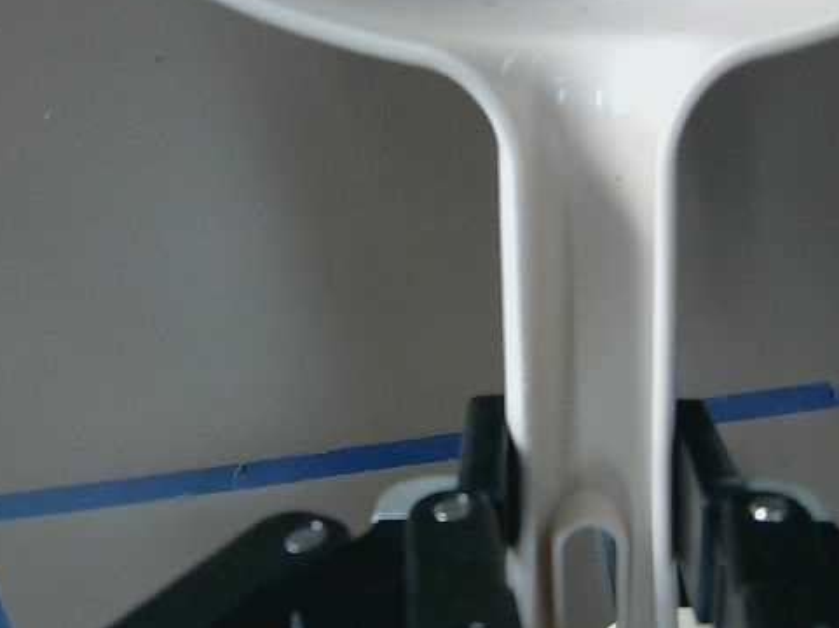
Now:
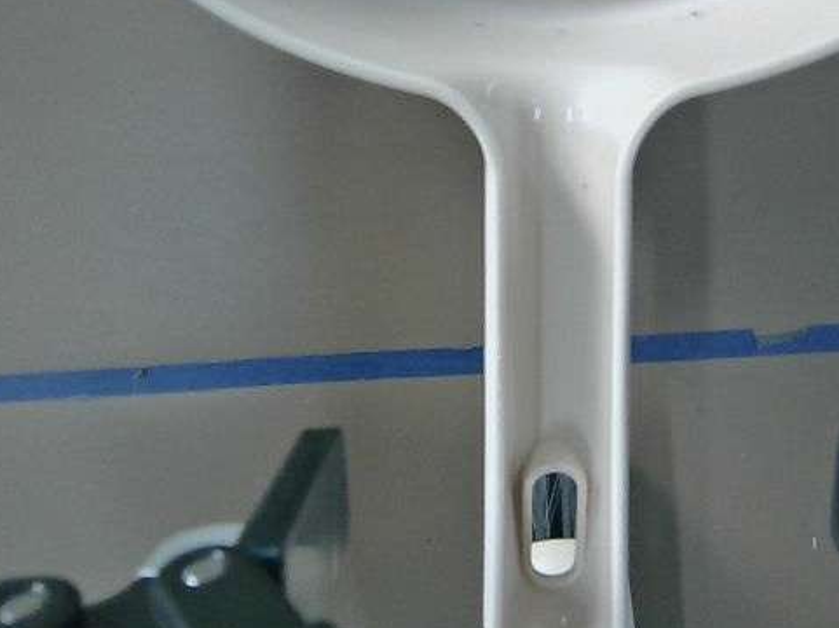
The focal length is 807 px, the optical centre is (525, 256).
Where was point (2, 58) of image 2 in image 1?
[97, 185]
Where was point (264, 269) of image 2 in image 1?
[351, 361]
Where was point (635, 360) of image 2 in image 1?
[716, 420]
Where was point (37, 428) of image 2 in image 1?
[144, 529]
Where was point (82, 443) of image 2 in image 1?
[188, 541]
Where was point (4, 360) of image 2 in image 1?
[110, 466]
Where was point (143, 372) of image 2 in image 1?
[243, 468]
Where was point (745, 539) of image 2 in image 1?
hidden
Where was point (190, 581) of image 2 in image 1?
on the gripper
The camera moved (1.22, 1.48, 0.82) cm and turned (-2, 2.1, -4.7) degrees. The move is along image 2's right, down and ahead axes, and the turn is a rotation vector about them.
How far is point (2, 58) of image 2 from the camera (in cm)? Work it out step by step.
Match in image 1: (97, 185)
Lens distortion: small
With the camera's turn undone = (97, 185) rotated by (2, -2.1, 4.7) degrees = (65, 118)
Parallax in x = 65 - 2 = 63 px
Pixels from centre = 65 - 525 = -460 px
Depth = (focal length × move right - pixels from centre × move ahead) / parallax = (807 × 1.22 - (-460) × 0.82) / 63 = (984.54 - (-377.2)) / 63 = 1361.74 / 63 = 21.6 cm
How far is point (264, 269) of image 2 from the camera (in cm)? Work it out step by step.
Match in image 1: (351, 361)
Lens distortion: small
With the camera's turn undone = (351, 361) rotated by (2, -2.1, 4.7) degrees = (314, 317)
Parallax in x = 314 - 264 = 50 px
Pixels from centre = 314 - 525 = -211 px
Depth = (focal length × move right - pixels from centre × move ahead) / parallax = (807 × 1.22 - (-211) × 0.82) / 50 = (984.54 - (-173.02)) / 50 = 1157.56 / 50 = 23.2 cm
